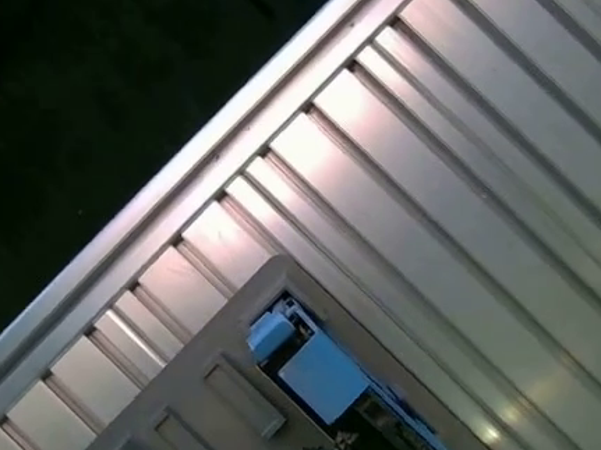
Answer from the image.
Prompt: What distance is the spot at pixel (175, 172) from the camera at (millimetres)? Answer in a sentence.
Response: Along the camera's viewing axis, the spot at pixel (175, 172) is 352 mm out.

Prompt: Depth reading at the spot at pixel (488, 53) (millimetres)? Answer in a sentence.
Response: The range from the camera to the spot at pixel (488, 53) is 363 mm.

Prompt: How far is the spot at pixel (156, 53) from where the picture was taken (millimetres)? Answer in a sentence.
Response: The spot at pixel (156, 53) has a depth from the camera of 1166 mm.

